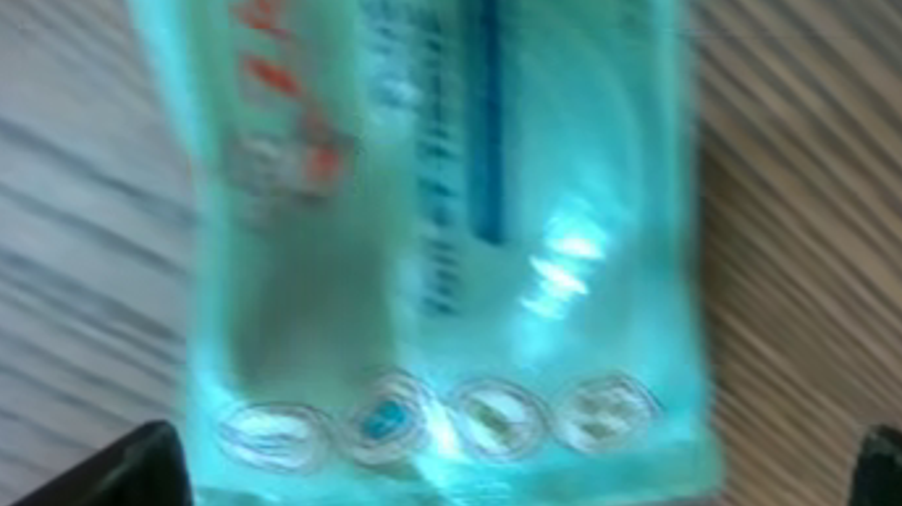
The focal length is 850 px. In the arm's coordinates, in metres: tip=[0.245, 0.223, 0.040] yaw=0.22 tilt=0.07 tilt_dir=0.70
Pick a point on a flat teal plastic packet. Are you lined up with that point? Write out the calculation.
Flat teal plastic packet: at (431, 87)
Spot straight below the gripper: (499, 305)
Offset right in the image ≈ -0.009 m
Offset up in the image ≈ 0.034 m
Image right, in the arm's axes = (cos(yaw), sin(yaw)) = (cos(0.22), sin(0.22)) = (0.976, 0.218)
Image up, in the arm's axes = (-sin(yaw), cos(yaw)) = (-0.218, 0.976)
Move = offset right · image right + offset up · image up = -0.009 · (0.976, 0.218) + 0.034 · (-0.218, 0.976) = (-0.016, 0.031) m
Target = tip + move = (0.245, 0.223) + (-0.016, 0.031) = (0.229, 0.254) m
Distance to move = √((-0.016)² + 0.031²) = 0.035 m
Lined up (within 0.02 m)? 0.035 ≥ 0.02, so no
